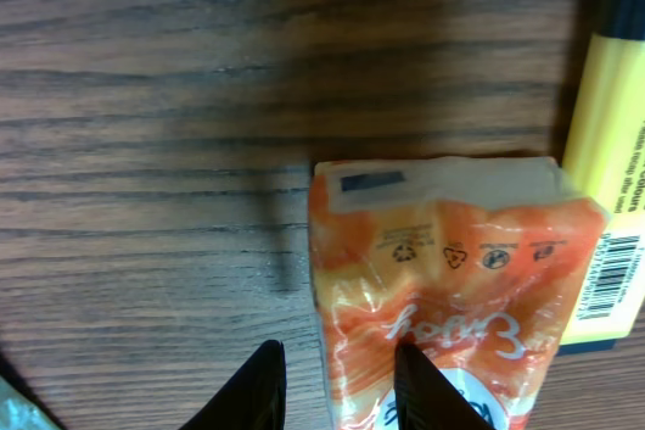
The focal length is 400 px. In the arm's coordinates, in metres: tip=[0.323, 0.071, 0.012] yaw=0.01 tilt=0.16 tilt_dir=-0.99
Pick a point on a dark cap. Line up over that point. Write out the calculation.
Dark cap: at (644, 20)
Spot straight below the gripper: (344, 362)
Error right in the picture ≈ 0.048 m
Error up in the picture ≈ 0.074 m
Picture right, in the arm's axes = (cos(yaw), sin(yaw)) = (cos(0.01), sin(0.01)) = (1.000, 0.010)
Picture up, in the arm's axes = (-sin(yaw), cos(yaw)) = (-0.010, 1.000)
Move = error right * picture right + error up * picture up = 0.048 * (1.000, 0.010) + 0.074 * (-0.010, 1.000) = (0.047, 0.074) m
Target = tip + move = (0.323, 0.071) + (0.047, 0.074) = (0.370, 0.145) m
Length of the move = sqrt(0.047^2 + 0.074^2) = 0.088 m
Already lined up (within 0.02 m)? 0.088 >= 0.02, so no
